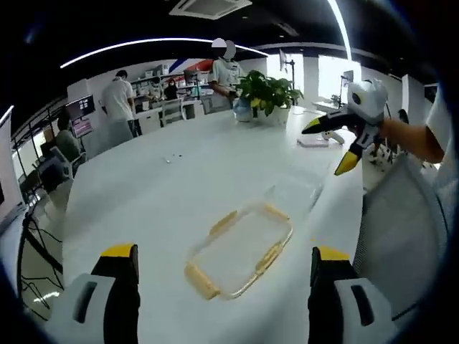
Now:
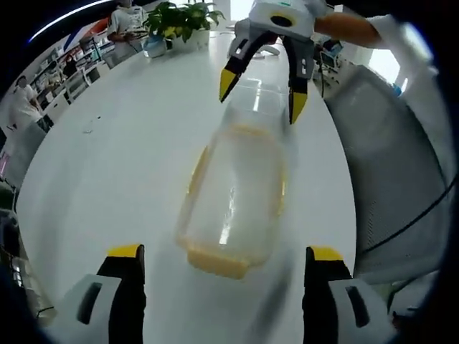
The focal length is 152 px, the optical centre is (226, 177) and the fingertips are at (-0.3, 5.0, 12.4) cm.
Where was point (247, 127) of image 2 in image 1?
[275, 208]
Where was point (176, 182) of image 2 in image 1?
[205, 225]
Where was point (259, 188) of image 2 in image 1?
[255, 250]
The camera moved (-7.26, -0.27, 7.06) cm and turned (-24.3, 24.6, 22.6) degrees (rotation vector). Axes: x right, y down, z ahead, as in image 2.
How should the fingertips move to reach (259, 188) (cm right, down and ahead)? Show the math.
Match in image 1: (255, 250)
Lens distortion: too large to triangulate
Depth ≈ 18.8 cm
Right of the camera = (x − centre x) × depth / focal length = (259 − 226) × 18.8 / 152 = 4.1 cm
Down from the camera = (y − centre y) × depth / focal length = (188 − 177) × 18.8 / 152 = 1.4 cm
From the fingertips = (right, down, depth) − fingertips = (4.1, 1.4, 18.8) − (-0.3, 5.0, 12.4) = (4.4, -3.6, 6.4) cm
Between the fingers? no
